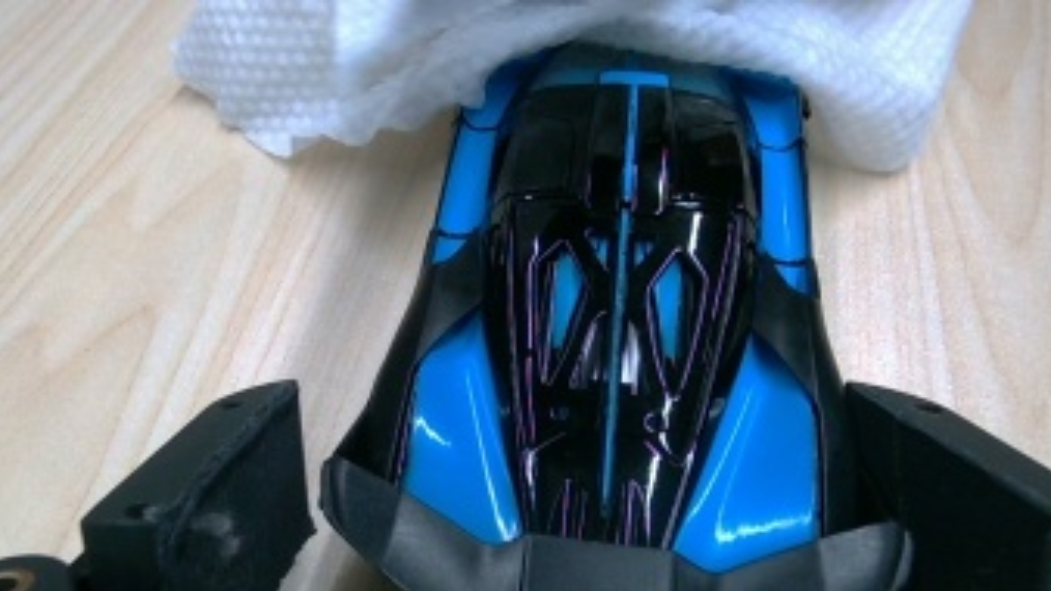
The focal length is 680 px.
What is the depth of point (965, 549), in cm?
6.8
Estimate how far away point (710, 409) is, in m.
0.091
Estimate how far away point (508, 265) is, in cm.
9.0
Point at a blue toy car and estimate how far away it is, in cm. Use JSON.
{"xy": [592, 468], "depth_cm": 8.6}
